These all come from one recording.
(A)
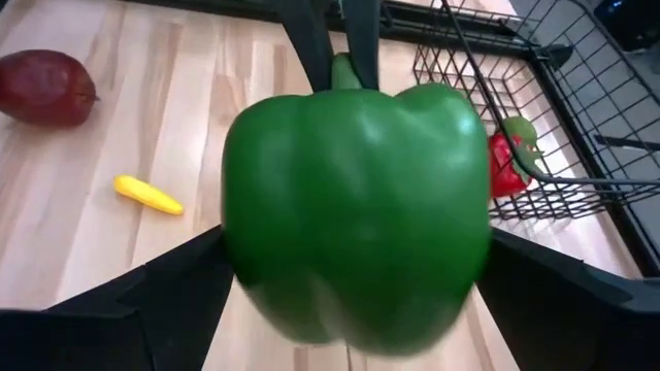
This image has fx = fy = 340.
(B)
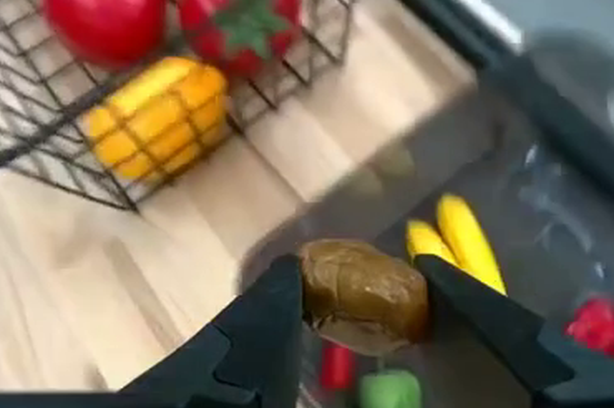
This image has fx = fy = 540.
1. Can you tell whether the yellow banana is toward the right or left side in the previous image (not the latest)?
left
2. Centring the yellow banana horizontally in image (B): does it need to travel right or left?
left
